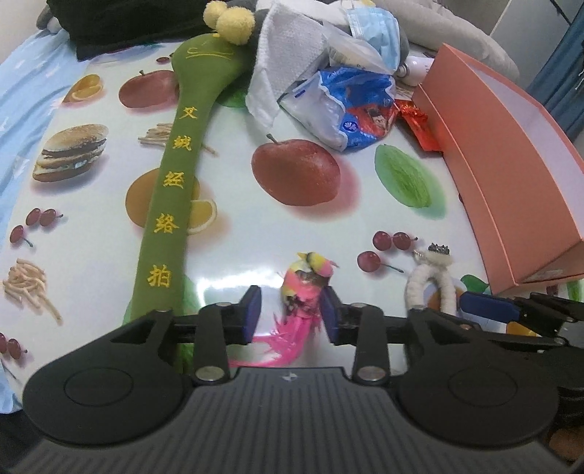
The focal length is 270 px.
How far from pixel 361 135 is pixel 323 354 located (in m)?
0.23

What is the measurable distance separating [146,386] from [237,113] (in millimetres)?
282

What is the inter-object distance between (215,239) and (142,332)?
12.3 centimetres

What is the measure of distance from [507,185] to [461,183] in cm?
7.5

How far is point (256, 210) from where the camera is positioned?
0.22 metres

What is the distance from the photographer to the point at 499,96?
0.35m

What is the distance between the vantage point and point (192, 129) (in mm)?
212

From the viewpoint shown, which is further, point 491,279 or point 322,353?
point 491,279

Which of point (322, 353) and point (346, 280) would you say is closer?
point (322, 353)

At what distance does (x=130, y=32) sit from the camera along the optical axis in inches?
12.18

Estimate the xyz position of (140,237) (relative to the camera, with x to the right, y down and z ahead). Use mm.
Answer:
(-115, 6, 187)

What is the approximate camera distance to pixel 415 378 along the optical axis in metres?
0.05

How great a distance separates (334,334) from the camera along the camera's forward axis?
0.335ft

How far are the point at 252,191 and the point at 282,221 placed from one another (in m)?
0.04

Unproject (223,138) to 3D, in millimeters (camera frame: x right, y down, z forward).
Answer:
(-67, -89, 255)

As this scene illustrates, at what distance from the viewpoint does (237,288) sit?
185 millimetres

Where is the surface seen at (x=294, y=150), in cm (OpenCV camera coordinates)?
(0.3, -7.8, 26.4)

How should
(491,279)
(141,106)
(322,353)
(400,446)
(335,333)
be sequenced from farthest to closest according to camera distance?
1. (141,106)
2. (491,279)
3. (322,353)
4. (335,333)
5. (400,446)

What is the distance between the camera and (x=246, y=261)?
0.20 m

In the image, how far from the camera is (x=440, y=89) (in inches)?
12.52

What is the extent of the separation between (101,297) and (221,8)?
37.5cm

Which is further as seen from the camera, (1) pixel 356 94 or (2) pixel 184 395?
(1) pixel 356 94

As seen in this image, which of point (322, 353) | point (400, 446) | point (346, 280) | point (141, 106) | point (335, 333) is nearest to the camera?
point (400, 446)
